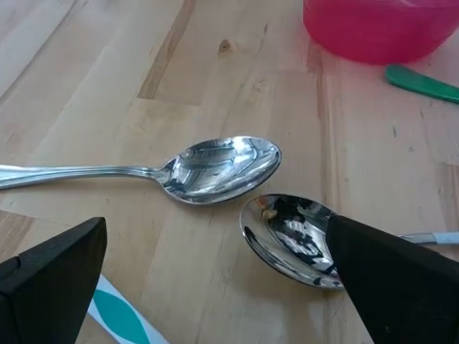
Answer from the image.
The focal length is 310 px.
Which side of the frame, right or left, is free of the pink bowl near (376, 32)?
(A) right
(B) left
B
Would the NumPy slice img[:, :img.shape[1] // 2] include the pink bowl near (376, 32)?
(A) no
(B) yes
A
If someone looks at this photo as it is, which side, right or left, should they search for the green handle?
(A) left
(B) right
B
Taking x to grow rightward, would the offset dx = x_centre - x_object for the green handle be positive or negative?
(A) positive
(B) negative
B
